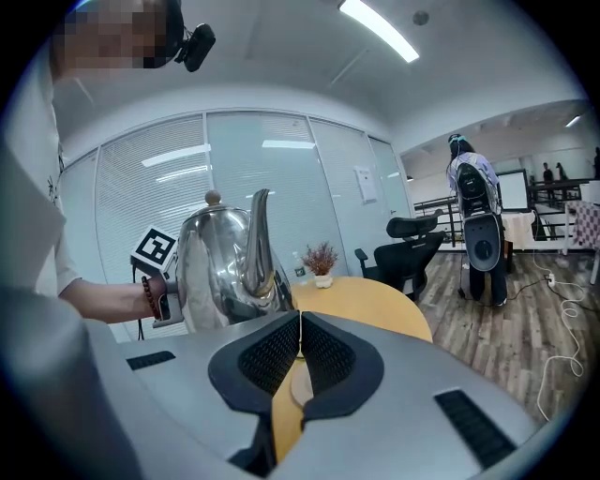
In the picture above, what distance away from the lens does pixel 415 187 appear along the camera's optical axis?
2.888 m

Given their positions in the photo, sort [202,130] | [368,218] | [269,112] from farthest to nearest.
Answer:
[368,218] > [269,112] > [202,130]

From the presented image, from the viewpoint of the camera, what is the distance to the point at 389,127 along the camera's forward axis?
2.150 metres

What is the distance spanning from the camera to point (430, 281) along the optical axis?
1.512 meters

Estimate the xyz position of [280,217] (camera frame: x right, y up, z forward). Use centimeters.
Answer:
(-17.3, 19.6, 117.4)

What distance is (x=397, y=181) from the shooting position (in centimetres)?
220.9

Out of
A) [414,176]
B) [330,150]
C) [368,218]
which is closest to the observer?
[330,150]

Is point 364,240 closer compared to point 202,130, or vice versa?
point 202,130

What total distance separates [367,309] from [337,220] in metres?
1.076

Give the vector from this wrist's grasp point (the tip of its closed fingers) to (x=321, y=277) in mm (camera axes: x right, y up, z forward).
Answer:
(120, -151, 685)

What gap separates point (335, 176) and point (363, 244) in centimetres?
85.1

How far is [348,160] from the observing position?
159.2 cm

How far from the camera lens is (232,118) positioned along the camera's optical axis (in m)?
0.990

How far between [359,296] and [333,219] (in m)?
0.944

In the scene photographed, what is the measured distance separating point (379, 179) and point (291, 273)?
1875 millimetres

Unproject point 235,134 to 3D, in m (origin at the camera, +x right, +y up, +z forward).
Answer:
(-0.575, 0.939, 1.007)

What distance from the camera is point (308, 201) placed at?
1.303m

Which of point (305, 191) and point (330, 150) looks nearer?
point (305, 191)

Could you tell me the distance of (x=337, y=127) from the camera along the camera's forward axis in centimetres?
157.0

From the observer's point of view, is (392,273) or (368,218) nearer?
(392,273)

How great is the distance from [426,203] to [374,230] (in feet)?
7.254

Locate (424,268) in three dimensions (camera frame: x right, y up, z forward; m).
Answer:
(0.958, -0.213, 0.893)

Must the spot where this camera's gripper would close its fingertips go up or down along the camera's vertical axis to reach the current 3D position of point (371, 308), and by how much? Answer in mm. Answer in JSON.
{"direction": "down", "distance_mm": 213}

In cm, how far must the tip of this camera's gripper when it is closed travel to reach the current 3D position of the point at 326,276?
71.2

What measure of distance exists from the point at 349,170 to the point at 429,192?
274.9 cm

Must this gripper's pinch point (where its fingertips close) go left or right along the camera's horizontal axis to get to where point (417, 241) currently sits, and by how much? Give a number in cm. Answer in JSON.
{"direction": "right", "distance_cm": 68.4}

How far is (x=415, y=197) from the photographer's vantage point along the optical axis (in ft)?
9.777
